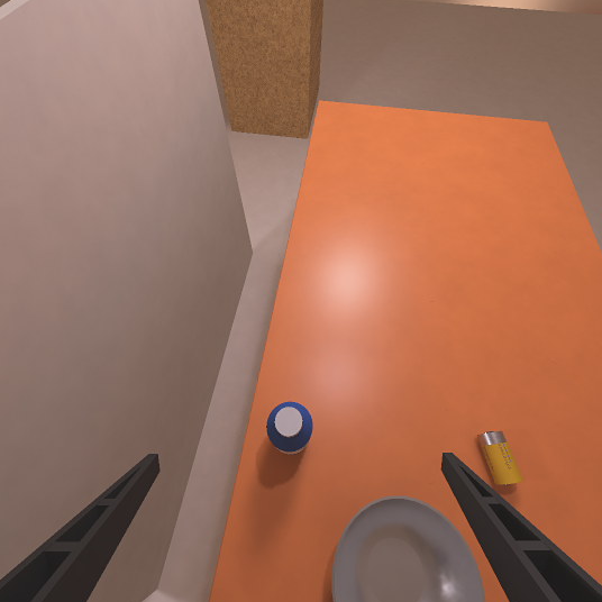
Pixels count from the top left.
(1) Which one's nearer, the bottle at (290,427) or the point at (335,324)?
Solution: The bottle at (290,427)
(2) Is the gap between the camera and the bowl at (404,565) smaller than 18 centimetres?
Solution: Nope
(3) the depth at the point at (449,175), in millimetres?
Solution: 708 millimetres
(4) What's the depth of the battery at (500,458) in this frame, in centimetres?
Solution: 39 centimetres
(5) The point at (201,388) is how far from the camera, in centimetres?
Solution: 107 centimetres
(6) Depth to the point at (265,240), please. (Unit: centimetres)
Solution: 159 centimetres
